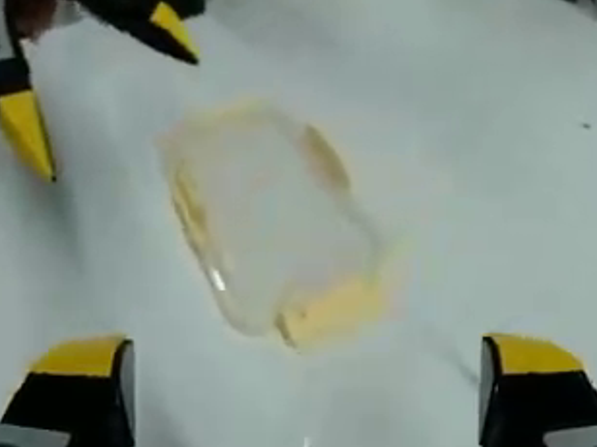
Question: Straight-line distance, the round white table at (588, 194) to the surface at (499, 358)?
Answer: Approx. 29.9 cm.

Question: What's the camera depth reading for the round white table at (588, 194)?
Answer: Approx. 30.7 cm.

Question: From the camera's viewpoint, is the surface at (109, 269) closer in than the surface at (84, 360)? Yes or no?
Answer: No.

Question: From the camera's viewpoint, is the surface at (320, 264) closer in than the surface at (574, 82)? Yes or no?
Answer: Yes.

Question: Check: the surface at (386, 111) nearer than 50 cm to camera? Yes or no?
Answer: Yes.

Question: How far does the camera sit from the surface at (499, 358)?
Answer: Approx. 10.0 cm.

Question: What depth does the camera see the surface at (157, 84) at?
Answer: Approx. 36.7 cm.

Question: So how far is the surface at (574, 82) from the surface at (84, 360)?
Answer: Approx. 61.7 cm.

